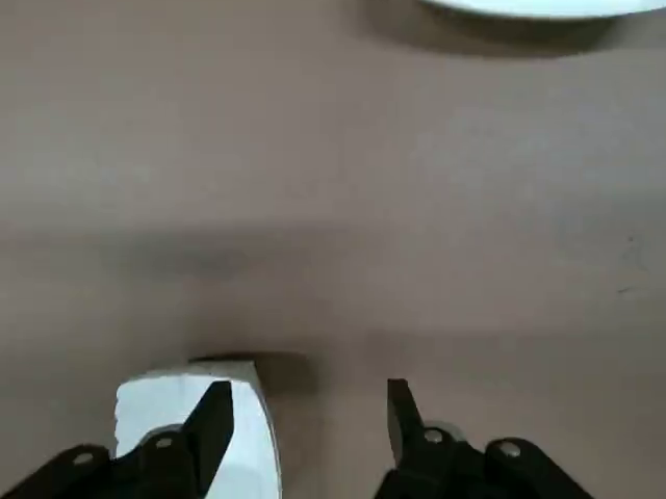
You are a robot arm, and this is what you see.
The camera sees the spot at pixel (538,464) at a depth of 3.6 in.
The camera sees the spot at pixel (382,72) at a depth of 8.7 in.
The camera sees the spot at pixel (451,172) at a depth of 8.8 in.
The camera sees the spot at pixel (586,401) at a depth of 9.1 in.
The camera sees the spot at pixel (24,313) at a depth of 10.1 in.
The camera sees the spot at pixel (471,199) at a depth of 8.8 in.
